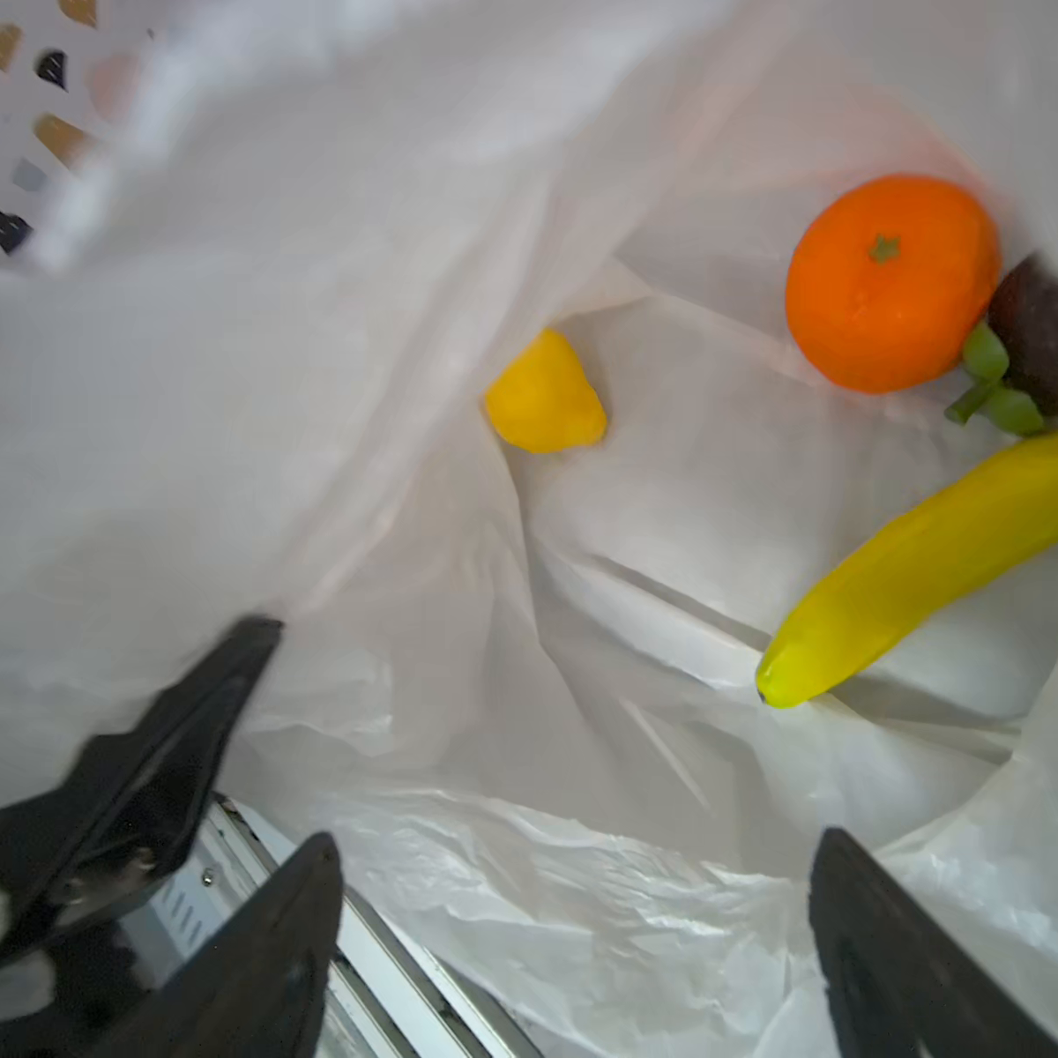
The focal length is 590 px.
1. After releasing the yellow fruit at x=547, y=413, which way in the camera image should the wrist move to get to the orange fruit at x=899, y=258, right or left?
A) right
B) left
A
2. Counting objects from the left edge of the photo, would the orange fruit at x=899, y=258 be counted before the yellow fruit at x=547, y=413?
A) yes
B) no
B
